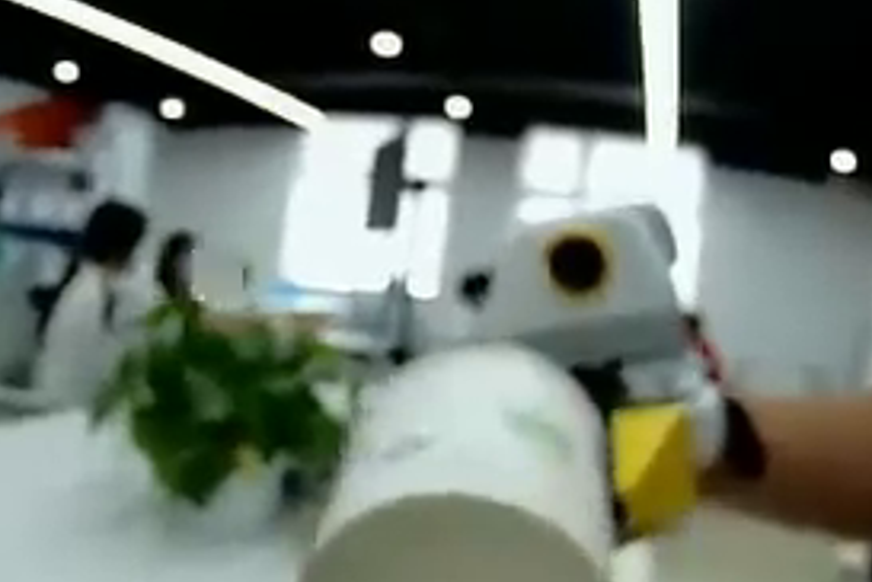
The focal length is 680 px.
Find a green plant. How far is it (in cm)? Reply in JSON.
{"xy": [212, 398], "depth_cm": 77.7}
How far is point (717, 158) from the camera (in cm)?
524.0
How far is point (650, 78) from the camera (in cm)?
367.8
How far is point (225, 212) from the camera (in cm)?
642.9
